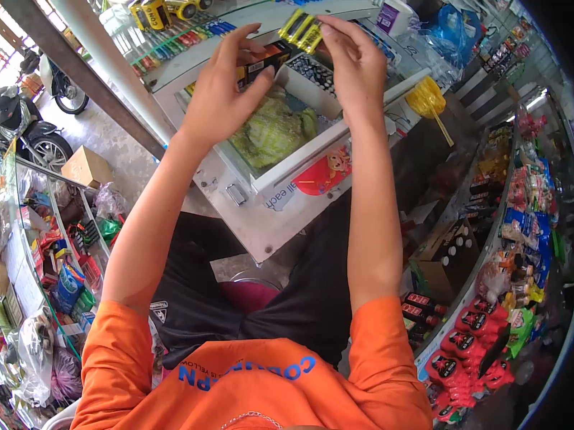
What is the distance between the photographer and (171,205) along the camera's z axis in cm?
23.1

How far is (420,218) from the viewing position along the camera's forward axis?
3.557 feet

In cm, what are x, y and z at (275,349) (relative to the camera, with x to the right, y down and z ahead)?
(-1.2, 20.9, 29.8)

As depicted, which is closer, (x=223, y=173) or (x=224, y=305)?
(x=223, y=173)

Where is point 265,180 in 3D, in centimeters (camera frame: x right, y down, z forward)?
(-2.4, -3.9, 24.8)

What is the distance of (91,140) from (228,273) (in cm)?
161.4

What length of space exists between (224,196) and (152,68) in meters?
0.254

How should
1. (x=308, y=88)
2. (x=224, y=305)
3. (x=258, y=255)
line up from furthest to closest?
(x=224, y=305) → (x=258, y=255) → (x=308, y=88)

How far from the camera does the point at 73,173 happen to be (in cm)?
92.8

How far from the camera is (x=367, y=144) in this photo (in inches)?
9.12

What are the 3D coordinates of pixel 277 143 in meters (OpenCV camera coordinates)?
(-0.011, -0.091, 0.271)

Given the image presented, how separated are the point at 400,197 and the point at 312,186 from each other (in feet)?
3.743

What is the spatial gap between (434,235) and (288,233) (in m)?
0.789

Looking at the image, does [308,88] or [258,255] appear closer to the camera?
[308,88]

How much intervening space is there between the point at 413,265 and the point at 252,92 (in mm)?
942

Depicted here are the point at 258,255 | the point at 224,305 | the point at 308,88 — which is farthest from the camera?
the point at 224,305

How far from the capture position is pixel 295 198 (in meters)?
0.407

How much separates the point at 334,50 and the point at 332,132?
10.6 cm

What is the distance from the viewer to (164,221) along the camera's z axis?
0.740 feet

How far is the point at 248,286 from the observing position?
0.540 meters

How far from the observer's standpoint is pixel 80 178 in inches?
36.44

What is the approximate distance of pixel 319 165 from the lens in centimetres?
41.6
